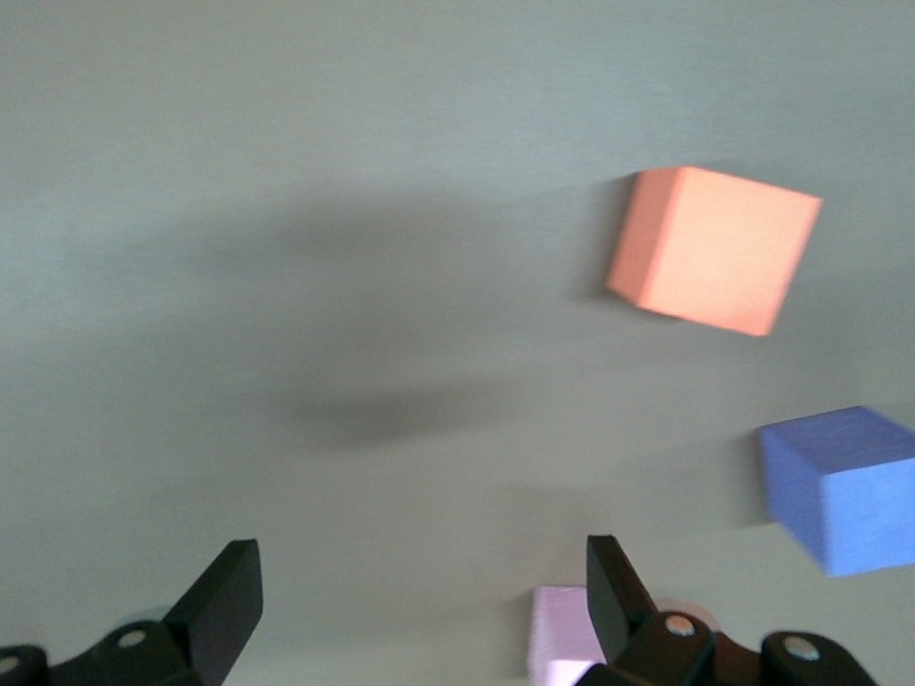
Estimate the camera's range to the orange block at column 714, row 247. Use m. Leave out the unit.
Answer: 0.250
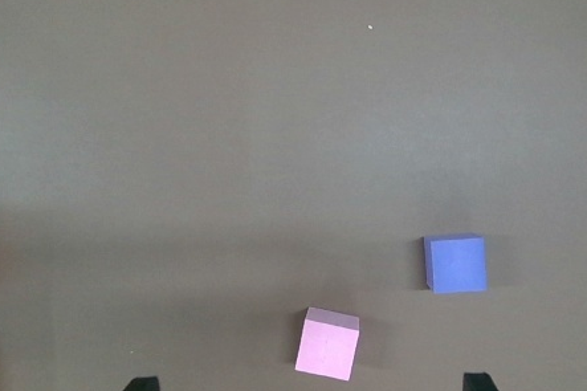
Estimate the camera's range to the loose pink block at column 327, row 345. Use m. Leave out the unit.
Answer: 0.582
